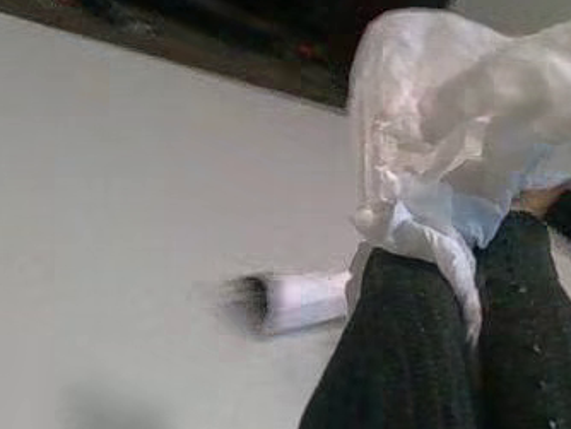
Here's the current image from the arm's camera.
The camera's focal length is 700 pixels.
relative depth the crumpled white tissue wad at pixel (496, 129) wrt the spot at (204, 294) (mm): -234
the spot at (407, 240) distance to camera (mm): 79
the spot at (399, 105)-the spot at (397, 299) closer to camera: spot at (397, 299)
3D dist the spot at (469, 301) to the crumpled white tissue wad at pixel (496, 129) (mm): 25
